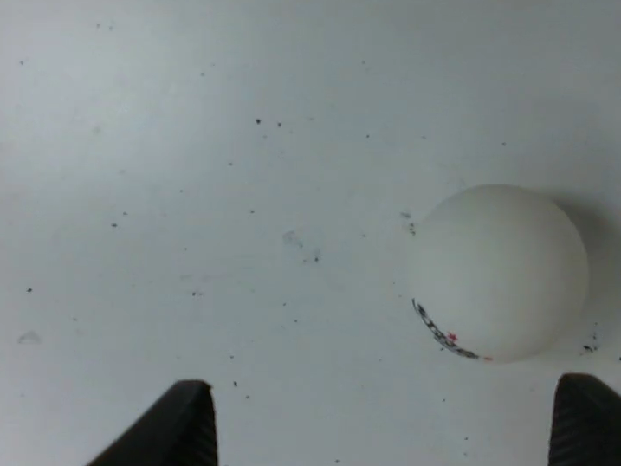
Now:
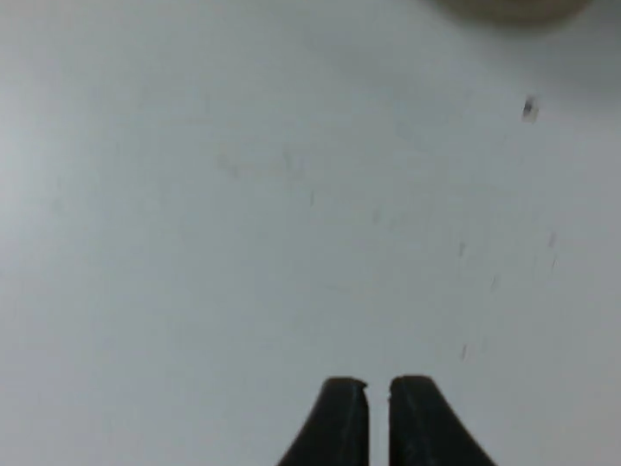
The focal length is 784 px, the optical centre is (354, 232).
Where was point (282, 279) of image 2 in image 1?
out of view
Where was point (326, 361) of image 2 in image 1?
out of view
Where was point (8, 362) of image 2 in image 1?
out of view
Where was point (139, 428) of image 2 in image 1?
out of view
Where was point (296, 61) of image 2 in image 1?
[432, 47]
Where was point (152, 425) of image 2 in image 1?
out of view
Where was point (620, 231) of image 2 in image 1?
out of view
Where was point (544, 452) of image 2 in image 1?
out of view
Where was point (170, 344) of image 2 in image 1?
out of view
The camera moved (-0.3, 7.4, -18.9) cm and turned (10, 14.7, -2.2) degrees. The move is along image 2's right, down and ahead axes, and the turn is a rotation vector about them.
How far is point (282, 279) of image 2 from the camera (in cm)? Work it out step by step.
Match in image 1: out of view, so can't triangulate
Depth: about 37.7 cm
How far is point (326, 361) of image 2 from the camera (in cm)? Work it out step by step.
Match in image 1: out of view, so can't triangulate
Depth: about 37.3 cm
